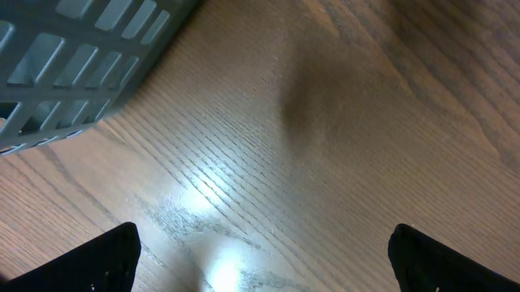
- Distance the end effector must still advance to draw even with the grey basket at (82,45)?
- 6.5 centimetres
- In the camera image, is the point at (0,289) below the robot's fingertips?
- yes
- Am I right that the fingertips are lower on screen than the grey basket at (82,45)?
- yes
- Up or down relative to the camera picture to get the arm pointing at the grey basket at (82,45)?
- up
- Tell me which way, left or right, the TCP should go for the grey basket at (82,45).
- left
